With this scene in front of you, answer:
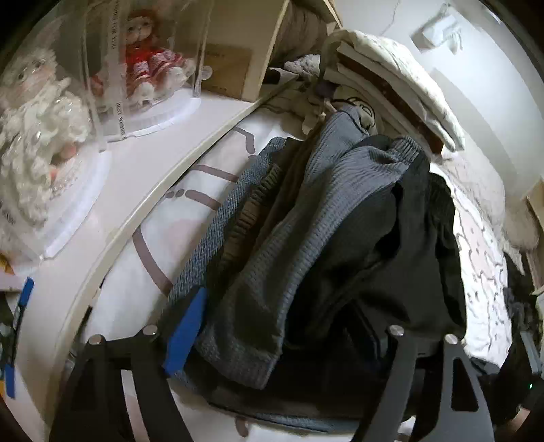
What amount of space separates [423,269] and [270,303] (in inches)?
4.78

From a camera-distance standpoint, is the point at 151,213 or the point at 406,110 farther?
the point at 406,110

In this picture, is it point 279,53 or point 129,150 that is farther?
point 279,53

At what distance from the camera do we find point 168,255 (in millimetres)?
162

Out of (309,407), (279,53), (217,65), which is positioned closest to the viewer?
(309,407)

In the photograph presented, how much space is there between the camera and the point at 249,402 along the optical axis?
0.090m

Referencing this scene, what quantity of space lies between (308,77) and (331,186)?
54.2 centimetres

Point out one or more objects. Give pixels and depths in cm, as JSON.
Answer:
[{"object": "grey ribbed garment", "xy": [272, 272], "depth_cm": 9.3}, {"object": "shelf", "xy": [163, 143], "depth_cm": 19.5}]

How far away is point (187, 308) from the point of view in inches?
3.32

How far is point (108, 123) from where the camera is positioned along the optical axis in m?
0.152

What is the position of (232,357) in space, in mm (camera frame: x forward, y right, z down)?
(85, -17, 60)

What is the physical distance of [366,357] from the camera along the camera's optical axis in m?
0.064

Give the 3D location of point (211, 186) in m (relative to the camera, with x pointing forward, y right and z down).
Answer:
(0.213, -0.062, -0.048)

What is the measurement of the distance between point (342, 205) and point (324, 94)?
0.309m

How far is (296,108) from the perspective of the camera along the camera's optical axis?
0.349 metres

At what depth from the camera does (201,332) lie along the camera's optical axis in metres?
0.094

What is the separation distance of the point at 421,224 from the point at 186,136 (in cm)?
25.5

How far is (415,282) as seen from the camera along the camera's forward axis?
11.4 cm
